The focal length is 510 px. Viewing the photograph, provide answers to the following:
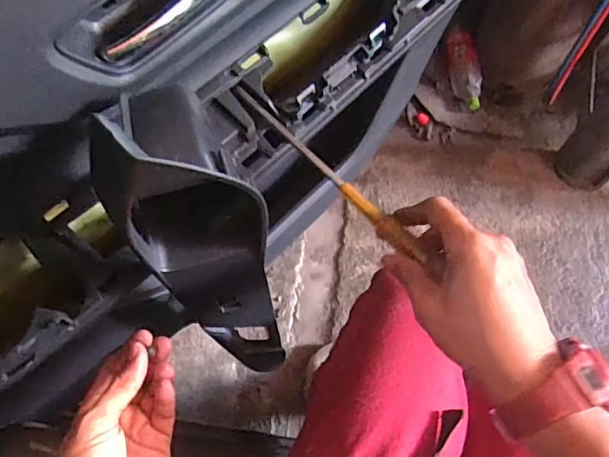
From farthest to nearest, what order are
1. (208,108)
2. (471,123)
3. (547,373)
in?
(471,123)
(208,108)
(547,373)

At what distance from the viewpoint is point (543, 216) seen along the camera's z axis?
1.35 m

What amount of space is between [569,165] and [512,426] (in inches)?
52.58

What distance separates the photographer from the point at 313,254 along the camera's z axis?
129.6 centimetres

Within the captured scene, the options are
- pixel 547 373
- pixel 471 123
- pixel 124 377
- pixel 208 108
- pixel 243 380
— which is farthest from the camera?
pixel 471 123

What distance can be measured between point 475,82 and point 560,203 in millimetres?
410

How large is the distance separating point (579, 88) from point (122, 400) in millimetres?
1419

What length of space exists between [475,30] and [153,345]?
52.23 inches

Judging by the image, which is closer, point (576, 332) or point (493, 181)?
point (576, 332)

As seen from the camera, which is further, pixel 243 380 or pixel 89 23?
pixel 243 380

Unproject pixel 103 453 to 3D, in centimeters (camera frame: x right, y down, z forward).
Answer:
(-14.0, 15.7, 36.3)

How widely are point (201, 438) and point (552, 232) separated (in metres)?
0.99

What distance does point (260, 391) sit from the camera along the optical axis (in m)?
1.15

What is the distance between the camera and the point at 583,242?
4.304 feet

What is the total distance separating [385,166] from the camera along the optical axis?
4.532 ft

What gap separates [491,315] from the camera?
33.5 centimetres

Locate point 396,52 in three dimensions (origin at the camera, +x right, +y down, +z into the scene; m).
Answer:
(0.093, -0.177, 0.515)

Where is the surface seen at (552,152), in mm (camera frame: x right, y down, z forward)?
(682, -208, 1391)

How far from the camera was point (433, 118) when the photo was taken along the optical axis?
1.46 m

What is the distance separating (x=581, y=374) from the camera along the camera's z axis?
0.31m

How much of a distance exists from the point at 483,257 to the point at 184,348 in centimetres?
97.4

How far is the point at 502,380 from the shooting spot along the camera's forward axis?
0.33 m

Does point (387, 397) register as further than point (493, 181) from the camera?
No
